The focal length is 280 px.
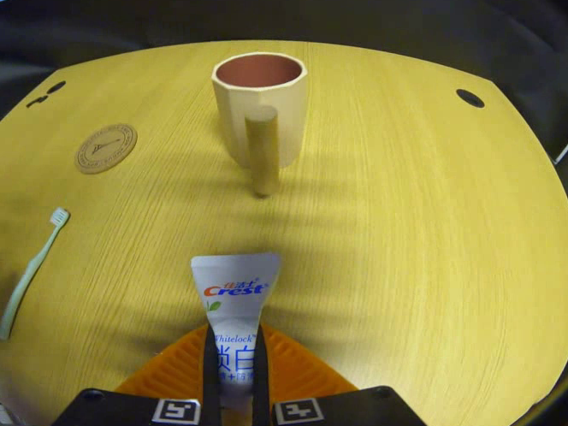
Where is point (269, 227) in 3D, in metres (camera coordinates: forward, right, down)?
(0.230, -0.011, 0.014)

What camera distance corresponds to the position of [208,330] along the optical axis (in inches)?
4.99

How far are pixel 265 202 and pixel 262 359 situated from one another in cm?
16.2

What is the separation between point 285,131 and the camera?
0.734ft

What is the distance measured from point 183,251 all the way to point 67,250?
130 millimetres

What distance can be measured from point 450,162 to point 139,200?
1.122 ft

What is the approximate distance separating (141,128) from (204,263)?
25.0 cm

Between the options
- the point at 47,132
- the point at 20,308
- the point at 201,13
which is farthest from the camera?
the point at 201,13

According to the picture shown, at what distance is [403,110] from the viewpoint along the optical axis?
32.3cm

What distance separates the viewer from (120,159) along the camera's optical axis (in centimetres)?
27.4

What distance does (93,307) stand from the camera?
0.18 m

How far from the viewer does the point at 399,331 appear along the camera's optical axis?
182mm

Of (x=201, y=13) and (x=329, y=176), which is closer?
(x=329, y=176)

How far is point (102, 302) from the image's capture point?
186 mm

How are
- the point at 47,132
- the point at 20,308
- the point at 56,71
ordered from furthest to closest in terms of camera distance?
the point at 56,71, the point at 47,132, the point at 20,308

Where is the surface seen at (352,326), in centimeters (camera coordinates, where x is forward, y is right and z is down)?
(18.6, 5.4, 9.4)

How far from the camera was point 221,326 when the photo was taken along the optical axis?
0.13 meters

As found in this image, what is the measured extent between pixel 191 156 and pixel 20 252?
0.24 m

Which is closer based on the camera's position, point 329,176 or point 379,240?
point 379,240

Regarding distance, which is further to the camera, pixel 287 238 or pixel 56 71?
pixel 56 71

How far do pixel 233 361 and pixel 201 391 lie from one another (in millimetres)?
37

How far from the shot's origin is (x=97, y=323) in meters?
0.17

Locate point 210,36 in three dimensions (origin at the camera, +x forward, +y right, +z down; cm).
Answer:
(44.4, -12.9, -41.1)
